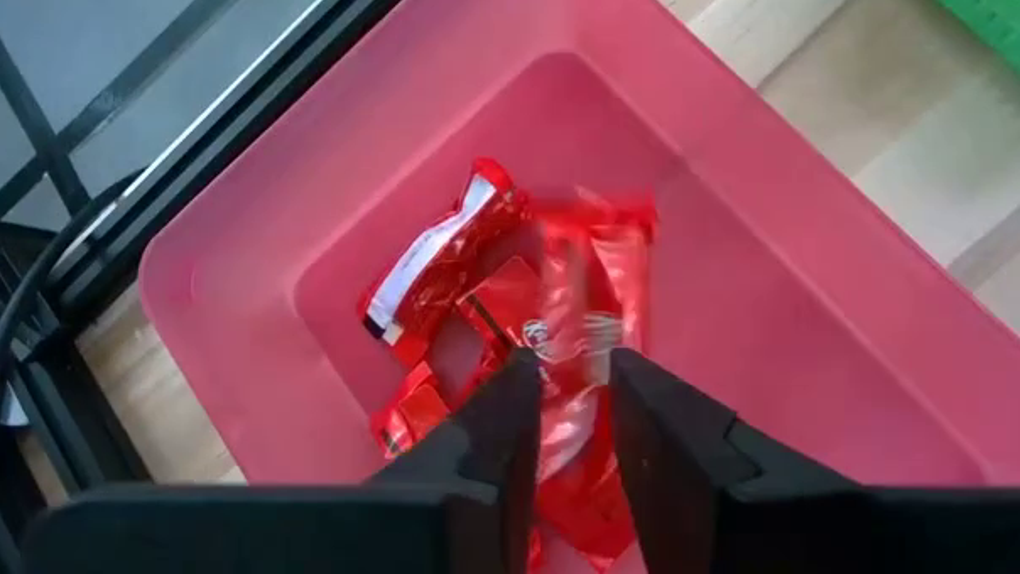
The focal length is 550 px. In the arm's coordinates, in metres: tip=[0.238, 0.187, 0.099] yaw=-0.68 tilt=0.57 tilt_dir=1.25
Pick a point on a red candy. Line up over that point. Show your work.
Red candy: at (596, 287)
Spot straight below the gripper: (611, 372)
Error right in the picture ≈ 0.000 m
Error up in the picture ≈ 0.026 m
Picture right, in the arm's axes = (cos(yaw), sin(yaw)) = (cos(-0.68), sin(-0.68)) = (0.778, -0.629)
Picture up, in the arm's axes = (-sin(yaw), cos(yaw)) = (0.629, 0.778)
Move = error right * picture right + error up * picture up = 0.000 * (0.778, -0.629) + 0.026 * (0.629, 0.778) = (0.016, 0.020) m
Target = tip + move = (0.238, 0.187) + (0.016, 0.020) = (0.254, 0.207) m
Distance to move = sqrt(0.016^2 + 0.020^2) = 0.026 m
Lined up already (within 0.02 m)? 0.026 >= 0.02, so no
